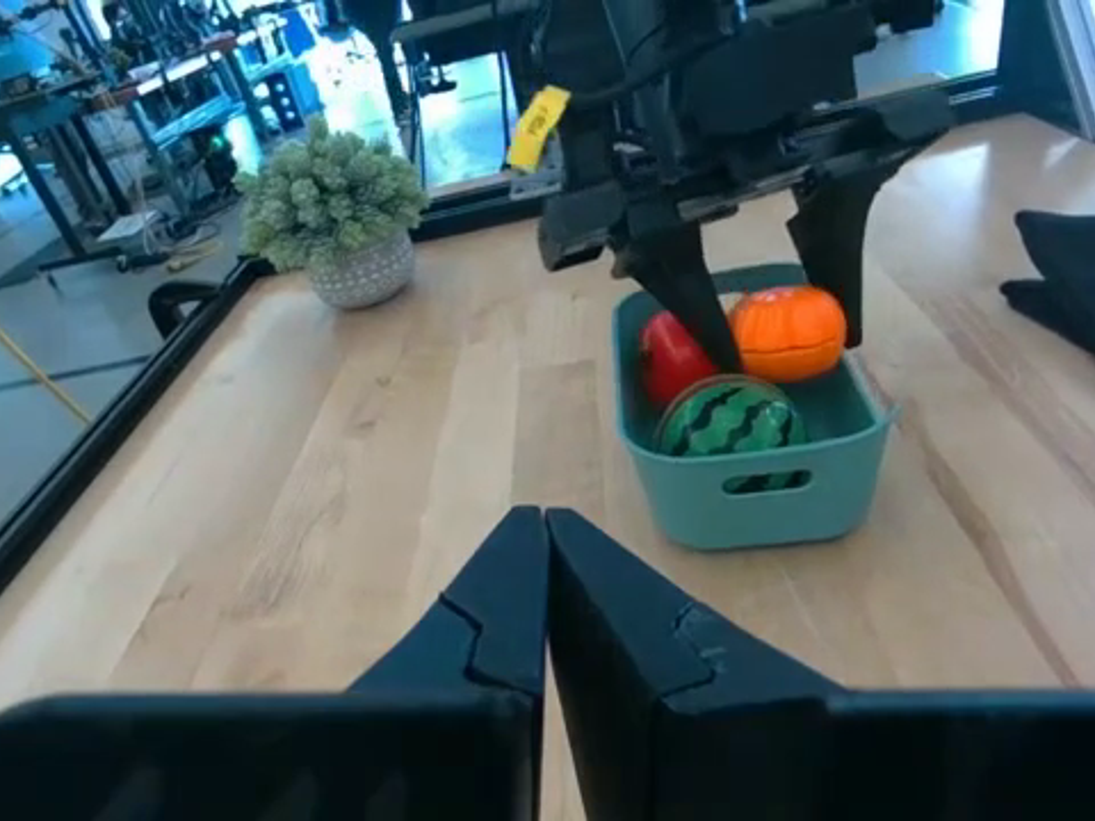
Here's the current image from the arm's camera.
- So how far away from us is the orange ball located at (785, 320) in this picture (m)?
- I'd estimate 0.315 meters.
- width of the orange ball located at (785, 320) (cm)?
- Looks like 4.5 centimeters.
